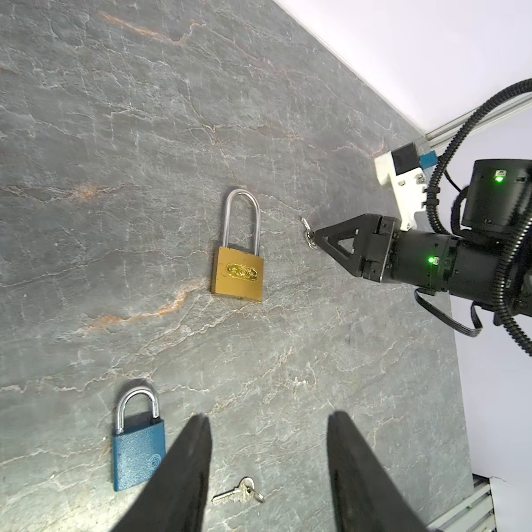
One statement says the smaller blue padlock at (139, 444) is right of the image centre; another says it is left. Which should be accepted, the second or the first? The second.
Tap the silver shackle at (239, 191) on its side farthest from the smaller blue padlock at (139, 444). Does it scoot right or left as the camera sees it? Left.
